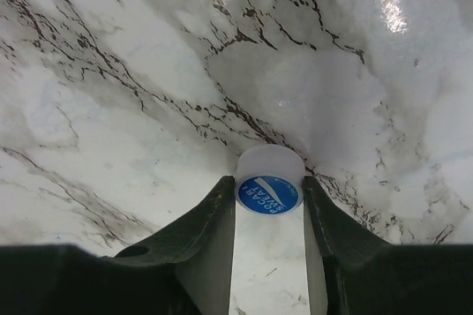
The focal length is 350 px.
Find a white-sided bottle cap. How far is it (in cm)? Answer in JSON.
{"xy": [269, 173], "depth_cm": 13.4}
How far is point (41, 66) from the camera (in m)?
0.126
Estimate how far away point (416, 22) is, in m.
0.107
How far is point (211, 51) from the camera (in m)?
0.118
